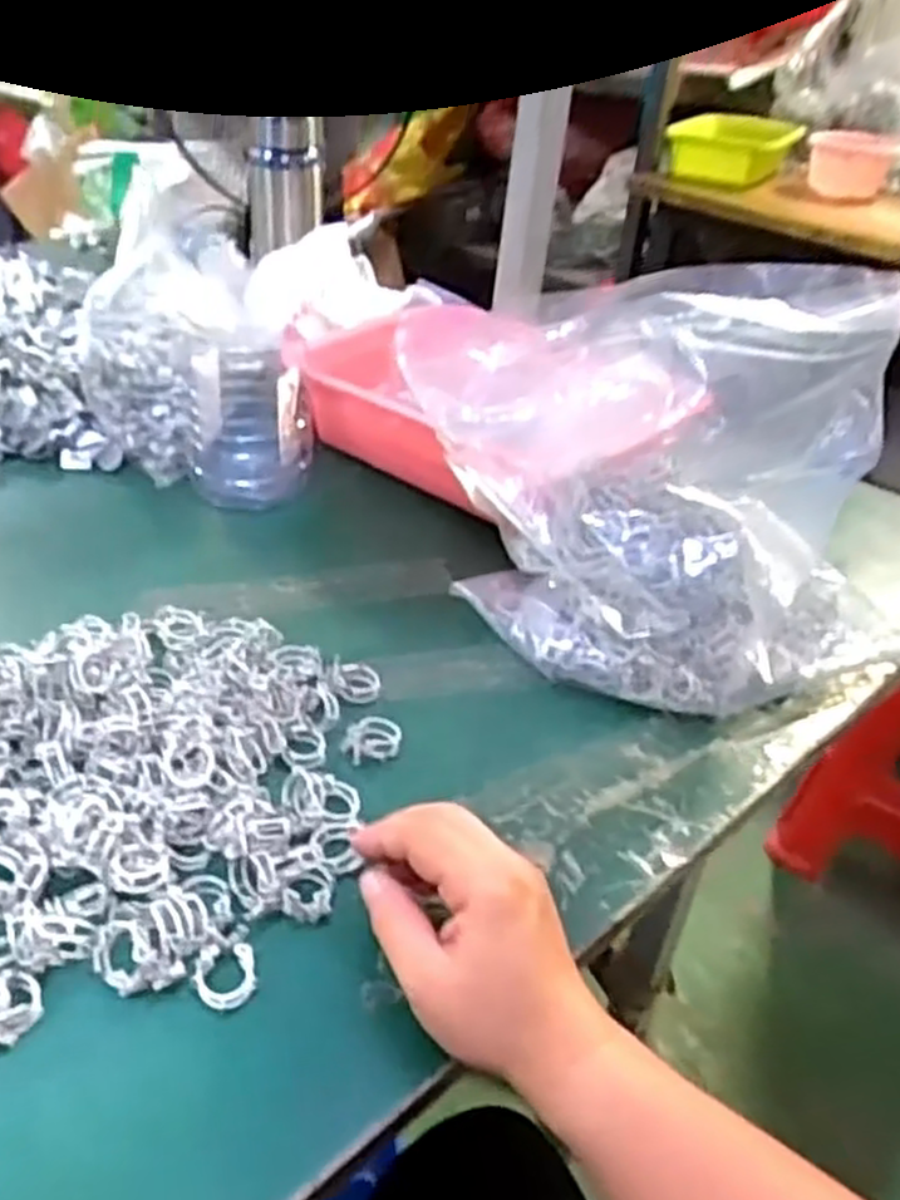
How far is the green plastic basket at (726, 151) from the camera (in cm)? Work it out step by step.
Edge pixels: (666, 128), (798, 143)
True span ≈ 23.3 cm
Span in pixels = √((798 − 666)² + (143 − 128)²) = 133 px
Focal length ≈ 960 px
Depth = focal length × true span / span in pixels = 960 × 23.3 / 133 = 168.2 cm
